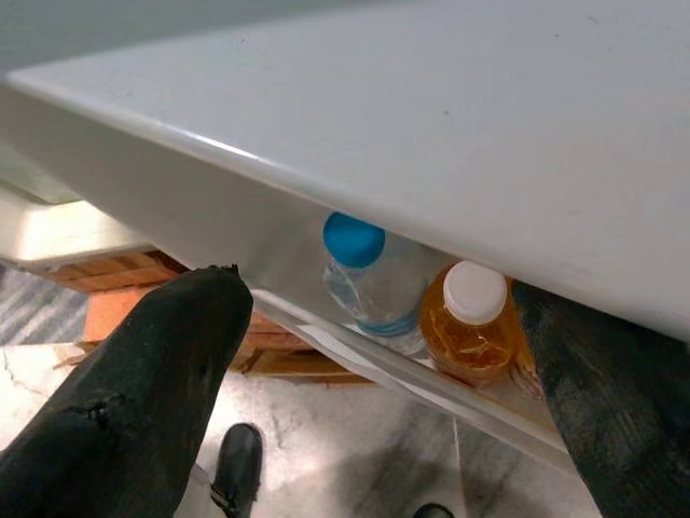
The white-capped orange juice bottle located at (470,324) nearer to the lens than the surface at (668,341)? no
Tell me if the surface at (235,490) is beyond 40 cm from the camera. yes
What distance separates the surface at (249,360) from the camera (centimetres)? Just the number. 70.0
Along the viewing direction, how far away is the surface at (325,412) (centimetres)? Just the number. 68.1
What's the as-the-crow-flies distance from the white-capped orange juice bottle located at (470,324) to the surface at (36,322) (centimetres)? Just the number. 94.6
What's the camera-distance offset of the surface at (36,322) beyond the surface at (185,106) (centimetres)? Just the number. 77.8
